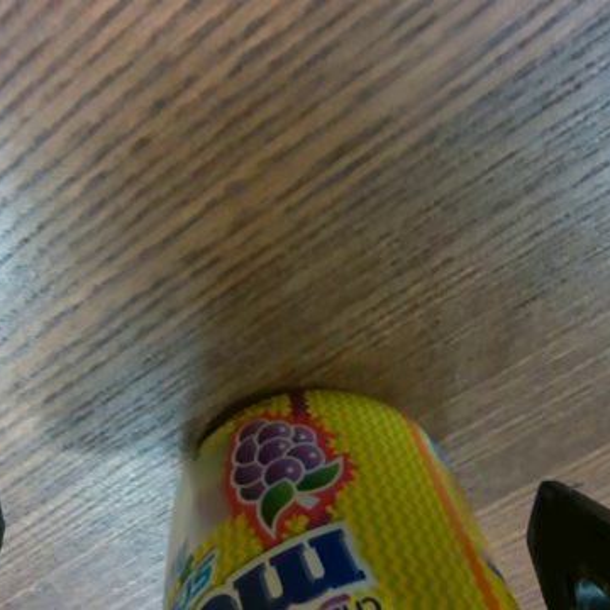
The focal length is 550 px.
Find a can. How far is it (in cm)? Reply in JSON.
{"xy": [326, 524], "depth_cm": 8.1}
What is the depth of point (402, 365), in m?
0.107
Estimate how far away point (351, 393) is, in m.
0.109
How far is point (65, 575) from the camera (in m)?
0.129
